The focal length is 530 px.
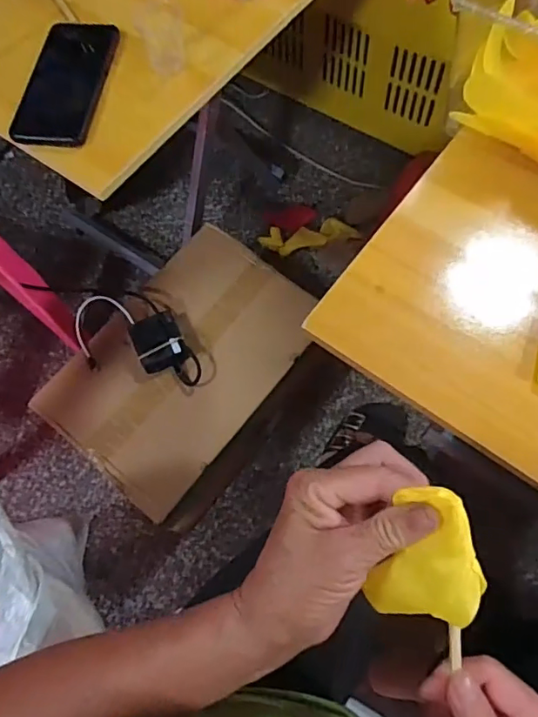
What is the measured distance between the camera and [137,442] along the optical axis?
77.7cm

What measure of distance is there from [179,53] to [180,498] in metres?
0.555

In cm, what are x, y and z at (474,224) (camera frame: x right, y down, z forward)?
(20.2, -13.2, 52.3)

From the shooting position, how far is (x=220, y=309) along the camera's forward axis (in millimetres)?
859

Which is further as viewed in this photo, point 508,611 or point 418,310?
point 508,611

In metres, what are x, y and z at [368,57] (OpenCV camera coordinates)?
(0.197, -0.596, 1.054)

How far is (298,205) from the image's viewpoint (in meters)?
1.158

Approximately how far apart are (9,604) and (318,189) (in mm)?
989

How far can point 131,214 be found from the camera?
1.164 metres

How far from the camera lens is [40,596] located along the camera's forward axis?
469mm

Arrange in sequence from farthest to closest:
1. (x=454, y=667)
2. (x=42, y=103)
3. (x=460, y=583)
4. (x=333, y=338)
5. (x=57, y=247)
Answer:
(x=57, y=247) > (x=42, y=103) > (x=333, y=338) > (x=454, y=667) > (x=460, y=583)

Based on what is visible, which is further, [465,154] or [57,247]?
[57,247]

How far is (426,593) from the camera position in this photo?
0.275 m

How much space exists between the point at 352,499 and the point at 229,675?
4.48 inches

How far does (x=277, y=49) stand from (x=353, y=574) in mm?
1184

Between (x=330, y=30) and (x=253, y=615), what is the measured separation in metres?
1.114

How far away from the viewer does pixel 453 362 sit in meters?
0.470

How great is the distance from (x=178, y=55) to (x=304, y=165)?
2.259ft

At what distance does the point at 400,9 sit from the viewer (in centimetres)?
92.8

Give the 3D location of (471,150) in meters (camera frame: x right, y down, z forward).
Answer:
(0.213, -0.219, 0.559)

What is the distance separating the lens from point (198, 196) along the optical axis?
0.907m

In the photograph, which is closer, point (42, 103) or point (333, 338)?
point (333, 338)

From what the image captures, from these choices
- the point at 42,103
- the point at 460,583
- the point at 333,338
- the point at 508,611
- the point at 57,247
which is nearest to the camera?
the point at 460,583
